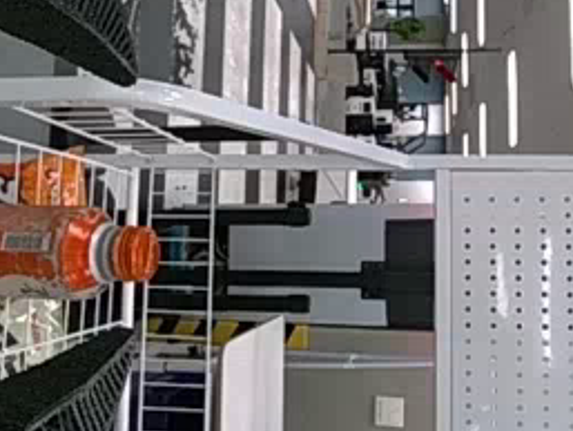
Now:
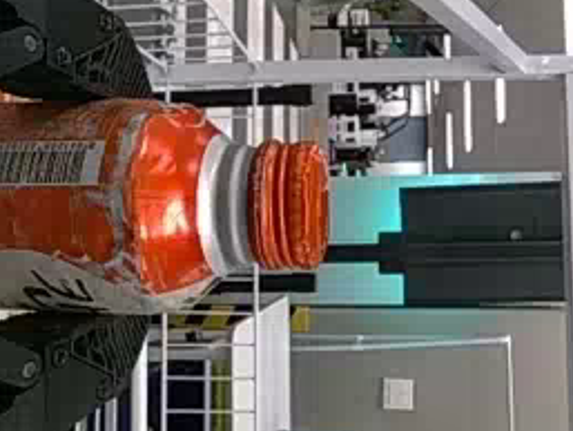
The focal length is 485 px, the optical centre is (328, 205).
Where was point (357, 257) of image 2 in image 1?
[342, 283]
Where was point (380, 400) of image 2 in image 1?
[372, 417]
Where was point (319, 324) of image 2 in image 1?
[317, 342]
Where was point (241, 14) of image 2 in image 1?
[259, 42]
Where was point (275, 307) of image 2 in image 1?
[269, 325]
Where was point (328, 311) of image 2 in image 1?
[326, 330]
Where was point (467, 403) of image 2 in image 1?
hidden
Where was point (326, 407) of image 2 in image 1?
[321, 421]
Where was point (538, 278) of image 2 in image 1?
hidden
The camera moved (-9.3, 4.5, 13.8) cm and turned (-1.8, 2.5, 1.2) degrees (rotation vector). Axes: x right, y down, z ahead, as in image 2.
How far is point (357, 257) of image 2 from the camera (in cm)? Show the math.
Same point in image 1: (342, 283)
Lens distortion: small
With the camera's turn undone = (342, 283) rotated by (1.8, -2.5, -1.2) degrees = (322, 267)
Disparity in x = 322 - 357 = -35 px
Pixels from centre = 322 - 328 = -6 px
Depth = (focal length · move right - pixels from centre · move ahead) / disparity = (485 · (-9.3) - (-6) · 13.8) / (-35) = (-4510.5 - (-82.8)) / (-35) = -4427.7 / (-35) = 126.5 cm
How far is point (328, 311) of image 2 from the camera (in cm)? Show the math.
Same point in image 1: (326, 330)
Lens distortion: small
With the camera's turn undone = (326, 330) rotated by (1.8, -2.5, -1.2) degrees = (307, 314)
Disparity in x = 307 - 328 = -21 px
Pixels from centre = 307 - 328 = -21 px
Depth = (focal length · move right - pixels from centre · move ahead) / disparity = (485 · (-9.3) - (-21) · 13.8) / (-21) = (-4510.5 - (-289.8)) / (-21) = -4220.7 / (-21) = 201.0 cm
